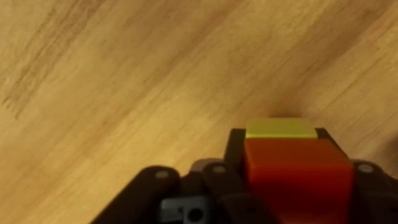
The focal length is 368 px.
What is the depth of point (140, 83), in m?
0.189
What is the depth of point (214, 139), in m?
0.192
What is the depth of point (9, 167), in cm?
20.8
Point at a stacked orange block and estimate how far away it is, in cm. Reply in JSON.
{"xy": [298, 178], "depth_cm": 12.4}
